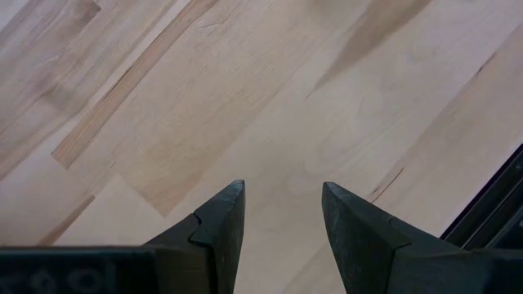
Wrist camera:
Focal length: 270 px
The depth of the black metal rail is 16.5 cm.
